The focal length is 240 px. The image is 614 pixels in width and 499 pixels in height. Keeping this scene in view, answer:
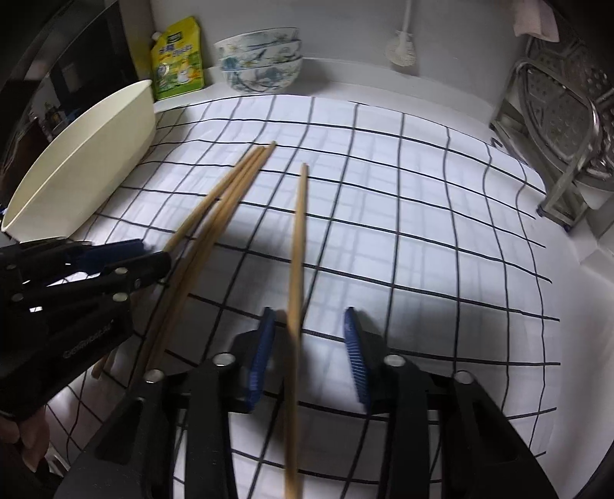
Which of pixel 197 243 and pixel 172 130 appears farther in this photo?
pixel 172 130

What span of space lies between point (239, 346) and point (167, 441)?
0.05 m

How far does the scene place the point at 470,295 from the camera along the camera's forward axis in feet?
0.42

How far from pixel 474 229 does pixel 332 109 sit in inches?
6.87

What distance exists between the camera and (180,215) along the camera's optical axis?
6.44 inches

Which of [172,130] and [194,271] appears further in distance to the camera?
[172,130]

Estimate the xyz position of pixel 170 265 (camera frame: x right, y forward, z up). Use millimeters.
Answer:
(-93, 140, -2)

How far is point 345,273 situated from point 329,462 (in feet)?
0.36

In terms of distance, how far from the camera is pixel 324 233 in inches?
6.08

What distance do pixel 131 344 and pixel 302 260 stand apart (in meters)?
0.13

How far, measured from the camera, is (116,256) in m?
0.12

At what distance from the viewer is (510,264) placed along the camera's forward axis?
0.451ft

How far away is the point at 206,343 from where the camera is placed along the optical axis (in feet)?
0.39

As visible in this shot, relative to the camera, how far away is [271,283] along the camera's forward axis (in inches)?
5.40

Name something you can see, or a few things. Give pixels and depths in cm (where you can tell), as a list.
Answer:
- single chopstick (297, 261): 14.3 cm
- checked cloth (422, 215): 16.1 cm
- white brush (401, 46)

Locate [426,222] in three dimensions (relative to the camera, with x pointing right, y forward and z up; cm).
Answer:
(8.7, 15.8, 2.9)

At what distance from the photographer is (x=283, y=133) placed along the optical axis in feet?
0.70
